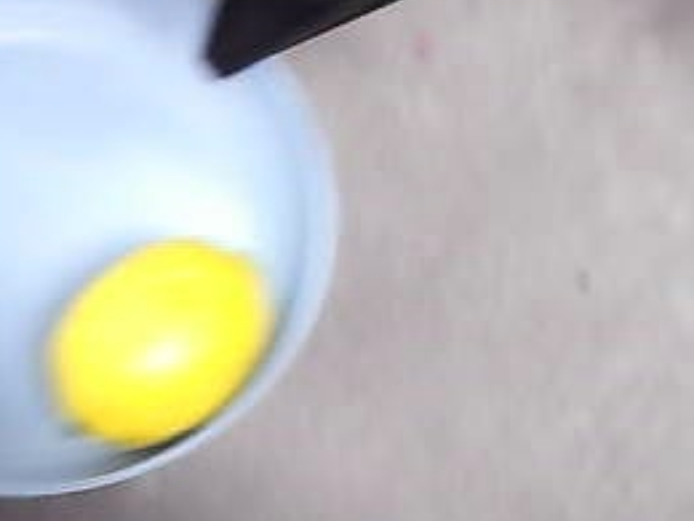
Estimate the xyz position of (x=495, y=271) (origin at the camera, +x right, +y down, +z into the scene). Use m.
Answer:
(0.065, 0.005, 0.533)

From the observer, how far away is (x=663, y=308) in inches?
21.02

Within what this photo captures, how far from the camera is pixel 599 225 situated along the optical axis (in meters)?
0.551

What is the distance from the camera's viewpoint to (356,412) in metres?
0.492

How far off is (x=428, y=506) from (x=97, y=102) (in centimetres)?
20.6

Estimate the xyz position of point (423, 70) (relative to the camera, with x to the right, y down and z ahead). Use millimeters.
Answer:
(36, -88, 583)

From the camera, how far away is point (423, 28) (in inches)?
23.43

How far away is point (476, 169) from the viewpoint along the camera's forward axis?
1.832ft

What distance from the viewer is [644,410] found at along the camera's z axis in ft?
1.669

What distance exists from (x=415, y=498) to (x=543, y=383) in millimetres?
77

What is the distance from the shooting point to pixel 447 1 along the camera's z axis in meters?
0.605

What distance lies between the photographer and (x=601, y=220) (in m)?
0.553

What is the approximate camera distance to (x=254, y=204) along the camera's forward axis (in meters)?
0.479

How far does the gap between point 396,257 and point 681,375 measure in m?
0.134

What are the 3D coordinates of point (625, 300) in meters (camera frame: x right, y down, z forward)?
(0.123, 0.018, 0.534)

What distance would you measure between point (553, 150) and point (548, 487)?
165 mm
